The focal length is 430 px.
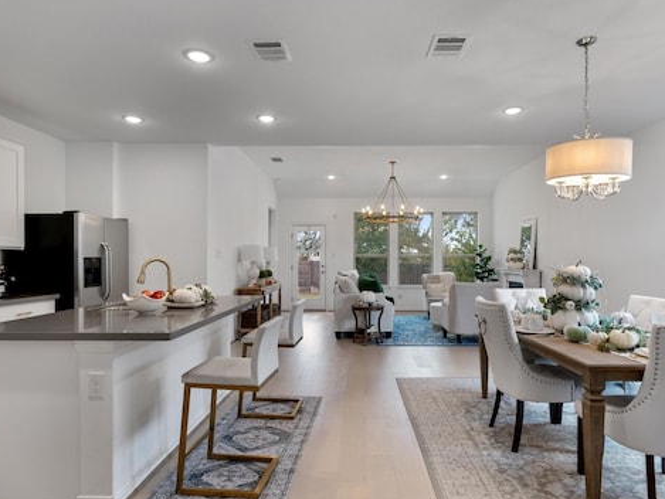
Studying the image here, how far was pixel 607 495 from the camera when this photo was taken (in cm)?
223

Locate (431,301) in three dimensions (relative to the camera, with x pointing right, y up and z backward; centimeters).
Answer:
(205, -107, -875)

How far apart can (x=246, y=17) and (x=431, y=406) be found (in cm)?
317

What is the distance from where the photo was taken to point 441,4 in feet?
7.75

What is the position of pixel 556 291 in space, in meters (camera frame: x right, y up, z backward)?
(1.56, -0.29, -2.93)

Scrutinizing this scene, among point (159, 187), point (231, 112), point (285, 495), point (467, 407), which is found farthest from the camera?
point (159, 187)

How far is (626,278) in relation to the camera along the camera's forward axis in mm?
4857

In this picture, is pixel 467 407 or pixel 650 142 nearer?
pixel 467 407

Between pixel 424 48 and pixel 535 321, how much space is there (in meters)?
2.00

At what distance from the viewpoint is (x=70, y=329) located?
2.20 metres

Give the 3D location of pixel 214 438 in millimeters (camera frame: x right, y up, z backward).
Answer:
(-813, -1319, -2992)

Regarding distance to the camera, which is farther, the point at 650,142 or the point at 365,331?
the point at 365,331

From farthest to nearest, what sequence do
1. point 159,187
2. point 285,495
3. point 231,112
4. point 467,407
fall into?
point 159,187
point 231,112
point 467,407
point 285,495

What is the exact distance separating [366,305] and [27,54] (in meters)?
4.71

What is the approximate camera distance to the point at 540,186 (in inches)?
284

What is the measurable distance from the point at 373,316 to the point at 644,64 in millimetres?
4910

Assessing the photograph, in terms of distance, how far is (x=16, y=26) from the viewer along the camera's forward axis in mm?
2690

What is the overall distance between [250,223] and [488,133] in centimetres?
445

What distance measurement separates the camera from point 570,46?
278cm

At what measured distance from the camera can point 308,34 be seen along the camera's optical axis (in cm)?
272

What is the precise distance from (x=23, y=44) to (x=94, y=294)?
2.61 m

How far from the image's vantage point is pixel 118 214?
548cm

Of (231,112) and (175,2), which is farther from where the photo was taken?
(231,112)
